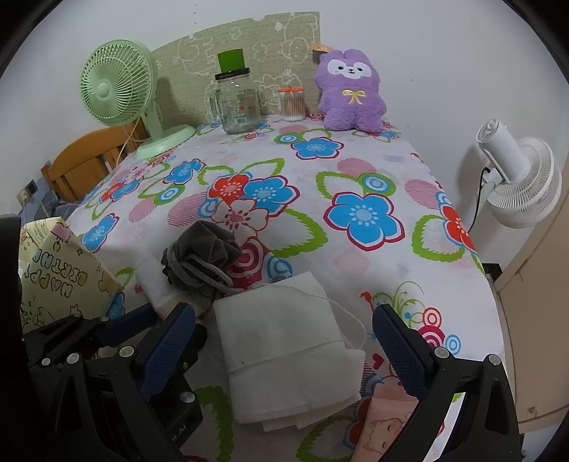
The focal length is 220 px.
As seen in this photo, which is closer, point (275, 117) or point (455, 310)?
point (455, 310)

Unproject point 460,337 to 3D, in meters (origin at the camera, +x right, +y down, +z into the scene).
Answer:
(0.132, 0.070, 0.111)

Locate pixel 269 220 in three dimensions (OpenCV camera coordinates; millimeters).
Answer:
(-13, -22, 214)

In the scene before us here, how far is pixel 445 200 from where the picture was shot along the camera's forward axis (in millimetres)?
213

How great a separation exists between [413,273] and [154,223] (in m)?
0.281

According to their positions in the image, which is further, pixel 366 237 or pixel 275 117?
pixel 275 117

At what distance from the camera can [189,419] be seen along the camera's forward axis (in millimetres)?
63

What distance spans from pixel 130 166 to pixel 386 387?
59.7 centimetres

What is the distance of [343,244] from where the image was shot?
0.184 meters

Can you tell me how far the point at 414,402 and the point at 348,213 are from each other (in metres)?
0.176

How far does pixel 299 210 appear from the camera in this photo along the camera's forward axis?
22.0 centimetres

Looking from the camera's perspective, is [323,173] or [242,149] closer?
[323,173]

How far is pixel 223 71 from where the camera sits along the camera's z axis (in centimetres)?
32.1

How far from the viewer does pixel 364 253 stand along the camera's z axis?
0.175 metres

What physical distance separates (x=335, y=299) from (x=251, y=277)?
0.220ft

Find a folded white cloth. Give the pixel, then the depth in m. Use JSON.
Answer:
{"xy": [288, 348], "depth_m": 0.108}

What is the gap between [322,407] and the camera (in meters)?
0.087

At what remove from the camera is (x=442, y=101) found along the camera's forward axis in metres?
0.363
